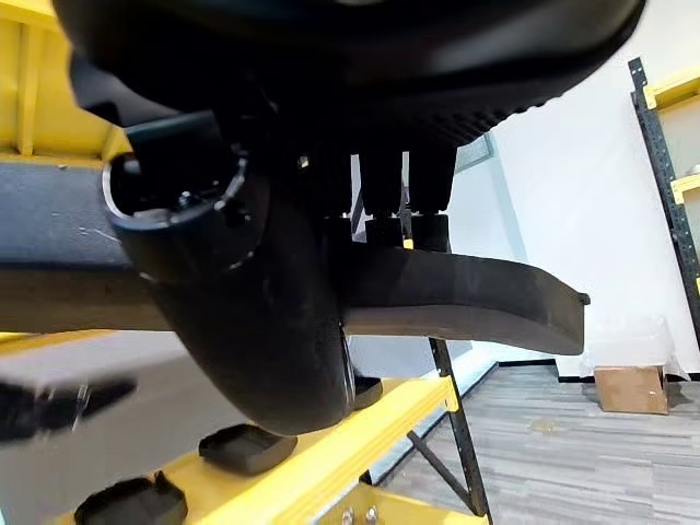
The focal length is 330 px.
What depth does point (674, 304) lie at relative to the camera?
58.96 inches

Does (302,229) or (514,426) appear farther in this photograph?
(514,426)

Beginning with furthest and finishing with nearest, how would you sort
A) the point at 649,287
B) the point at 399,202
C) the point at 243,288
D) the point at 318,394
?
the point at 649,287 > the point at 399,202 > the point at 318,394 > the point at 243,288

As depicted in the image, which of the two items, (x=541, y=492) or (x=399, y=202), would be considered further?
(x=541, y=492)

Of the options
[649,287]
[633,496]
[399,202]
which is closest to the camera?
[399,202]

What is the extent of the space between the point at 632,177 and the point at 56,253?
6.955ft

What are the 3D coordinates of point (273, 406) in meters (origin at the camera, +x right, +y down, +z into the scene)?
(-0.019, 0.033, 0.081)

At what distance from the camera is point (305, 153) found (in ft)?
0.22

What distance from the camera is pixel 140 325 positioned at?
3.37 inches

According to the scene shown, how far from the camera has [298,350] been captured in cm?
7.3

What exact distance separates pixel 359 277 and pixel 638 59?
84.97 inches

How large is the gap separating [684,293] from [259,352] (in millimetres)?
2078

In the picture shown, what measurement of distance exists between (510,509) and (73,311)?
1661 mm

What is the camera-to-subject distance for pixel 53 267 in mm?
69

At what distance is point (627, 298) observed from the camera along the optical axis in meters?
1.60

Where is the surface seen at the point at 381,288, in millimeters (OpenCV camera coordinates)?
(9, 4, 87)

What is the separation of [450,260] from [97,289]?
0.09 meters

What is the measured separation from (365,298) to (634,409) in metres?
2.22

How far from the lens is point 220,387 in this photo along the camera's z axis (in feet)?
0.25

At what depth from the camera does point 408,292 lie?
0.09m

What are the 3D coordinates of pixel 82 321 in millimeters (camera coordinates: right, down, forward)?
(-67, 12, 83)

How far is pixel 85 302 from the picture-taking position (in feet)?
0.25

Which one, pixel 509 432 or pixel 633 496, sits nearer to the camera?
pixel 633 496
